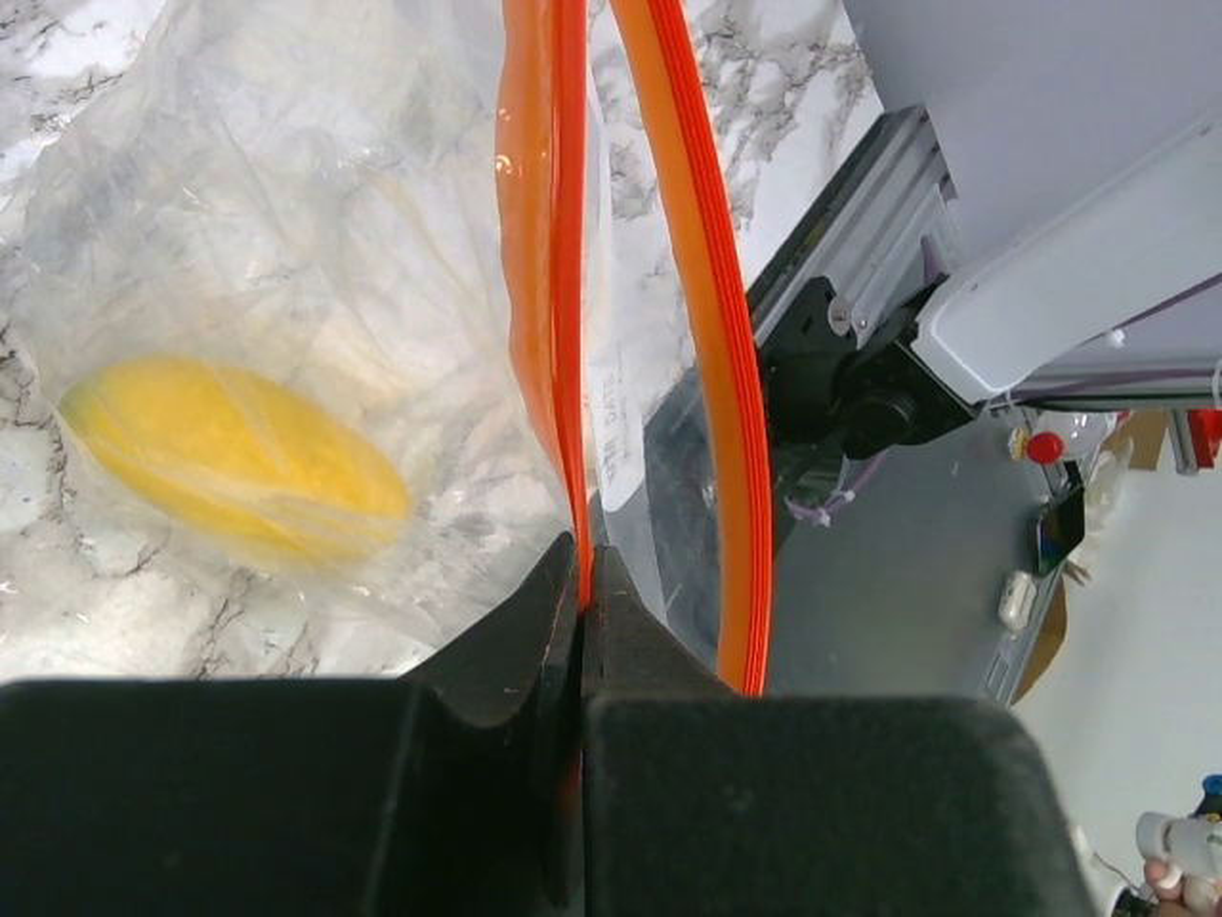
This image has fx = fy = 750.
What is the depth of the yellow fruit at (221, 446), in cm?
28.6
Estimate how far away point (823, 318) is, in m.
0.548
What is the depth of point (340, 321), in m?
0.328
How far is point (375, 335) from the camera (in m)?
0.339
